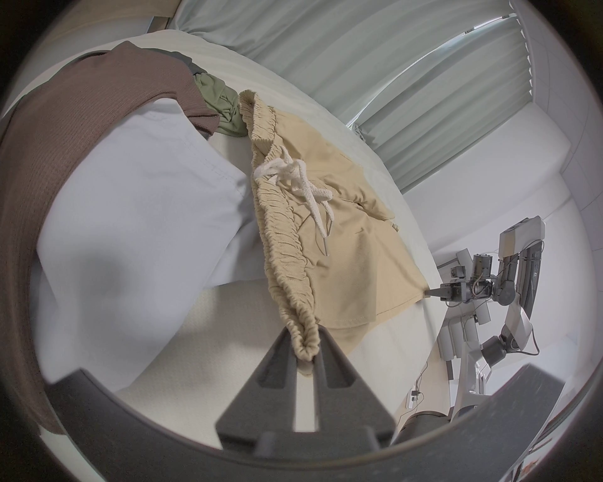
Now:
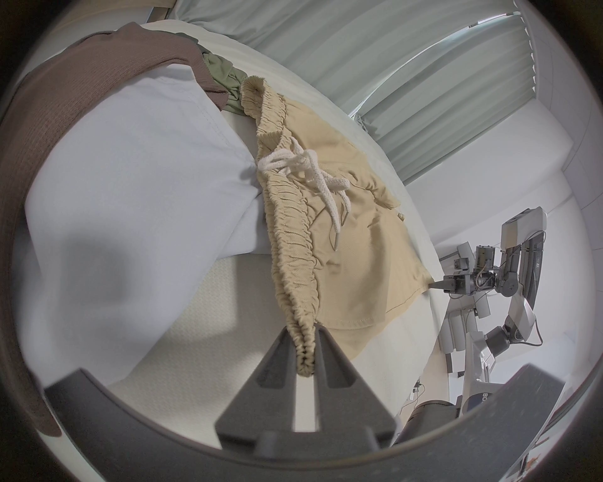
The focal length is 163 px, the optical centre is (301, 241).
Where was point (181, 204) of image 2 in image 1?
[173, 241]
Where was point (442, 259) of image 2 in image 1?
[441, 266]
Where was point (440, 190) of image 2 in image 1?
[438, 198]
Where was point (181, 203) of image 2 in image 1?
[172, 241]
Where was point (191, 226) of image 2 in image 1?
[182, 260]
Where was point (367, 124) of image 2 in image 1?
[364, 133]
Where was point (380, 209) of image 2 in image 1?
[371, 219]
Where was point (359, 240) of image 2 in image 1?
[345, 258]
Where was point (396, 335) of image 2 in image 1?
[383, 348]
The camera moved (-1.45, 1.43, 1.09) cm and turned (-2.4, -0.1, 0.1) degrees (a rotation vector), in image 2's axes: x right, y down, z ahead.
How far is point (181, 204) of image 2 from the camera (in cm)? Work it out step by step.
Match in image 1: (173, 241)
Lens distortion: too large to triangulate
Depth by eye ≈ 6.3 cm
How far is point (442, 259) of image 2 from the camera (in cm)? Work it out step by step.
Match in image 1: (441, 266)
Lens distortion: too large to triangulate
Depth by eye ≈ 186.8 cm
